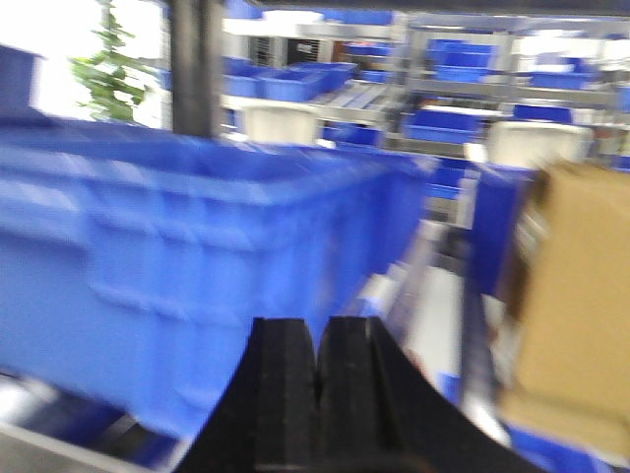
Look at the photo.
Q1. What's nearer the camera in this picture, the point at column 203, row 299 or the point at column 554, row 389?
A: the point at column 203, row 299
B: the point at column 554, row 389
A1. A

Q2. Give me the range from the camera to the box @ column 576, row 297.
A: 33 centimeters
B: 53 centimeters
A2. A

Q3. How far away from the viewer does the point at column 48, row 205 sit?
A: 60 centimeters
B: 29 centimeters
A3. B

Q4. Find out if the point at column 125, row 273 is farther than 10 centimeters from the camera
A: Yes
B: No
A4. A

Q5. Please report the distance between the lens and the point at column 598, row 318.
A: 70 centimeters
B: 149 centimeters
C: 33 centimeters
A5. C

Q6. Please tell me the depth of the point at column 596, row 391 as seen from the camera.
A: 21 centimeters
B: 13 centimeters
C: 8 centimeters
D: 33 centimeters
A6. D

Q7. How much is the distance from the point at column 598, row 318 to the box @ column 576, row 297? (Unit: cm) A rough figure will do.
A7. 2 centimeters.

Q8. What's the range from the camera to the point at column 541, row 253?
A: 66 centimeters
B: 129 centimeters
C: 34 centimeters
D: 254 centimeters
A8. C

